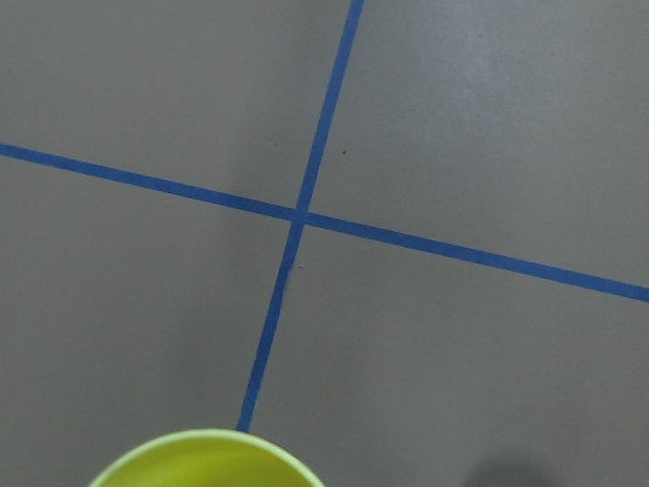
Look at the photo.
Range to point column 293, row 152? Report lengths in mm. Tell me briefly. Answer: The depth of point column 293, row 152 is 440 millimetres.
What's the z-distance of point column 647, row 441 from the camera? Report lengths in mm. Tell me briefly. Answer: In this image, the depth of point column 647, row 441 is roughly 398 millimetres.
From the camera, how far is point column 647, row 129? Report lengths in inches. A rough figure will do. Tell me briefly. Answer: Seen from the camera, point column 647, row 129 lies at a depth of 17 inches.
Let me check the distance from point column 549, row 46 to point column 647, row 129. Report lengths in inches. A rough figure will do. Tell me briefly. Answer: Measured point to point, point column 549, row 46 and point column 647, row 129 are 4 inches apart.
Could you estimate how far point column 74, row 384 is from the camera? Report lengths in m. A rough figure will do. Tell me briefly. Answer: Looking through the camera, point column 74, row 384 is about 0.43 metres away.
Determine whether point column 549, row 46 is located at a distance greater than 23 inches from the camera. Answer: no
